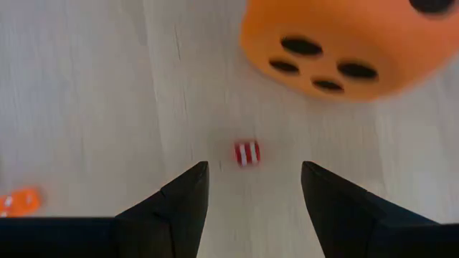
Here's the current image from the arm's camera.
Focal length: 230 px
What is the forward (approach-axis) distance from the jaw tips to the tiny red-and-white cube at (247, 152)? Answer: 1.9 in
